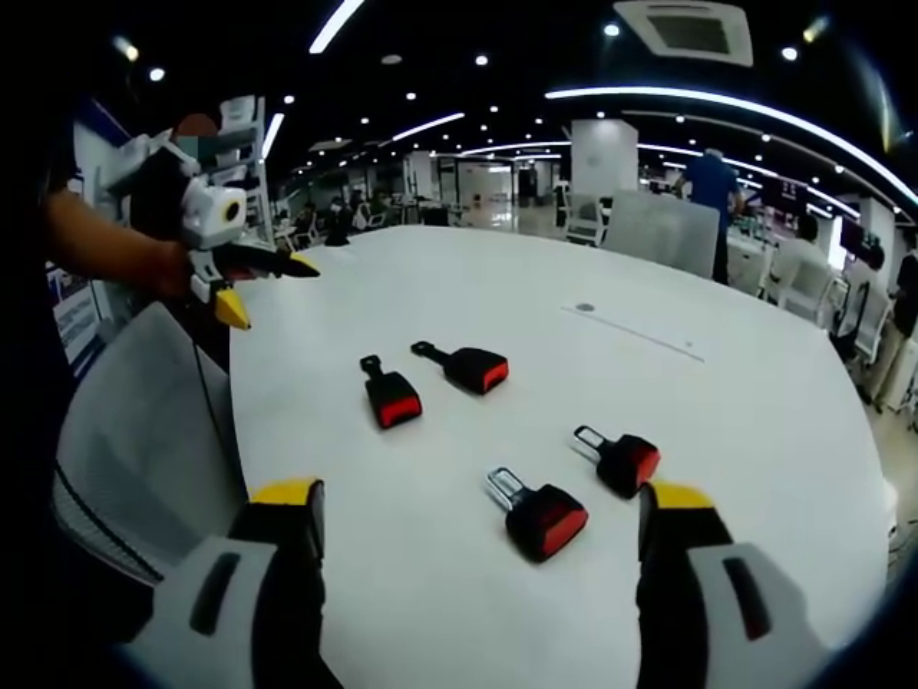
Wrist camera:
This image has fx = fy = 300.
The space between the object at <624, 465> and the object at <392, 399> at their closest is 6.1 inches.
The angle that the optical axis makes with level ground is 29 degrees.
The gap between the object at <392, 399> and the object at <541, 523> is 4.1 inches.
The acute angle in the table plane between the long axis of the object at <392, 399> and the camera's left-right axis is 57 degrees.
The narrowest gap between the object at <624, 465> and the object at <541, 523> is 1.8 inches.
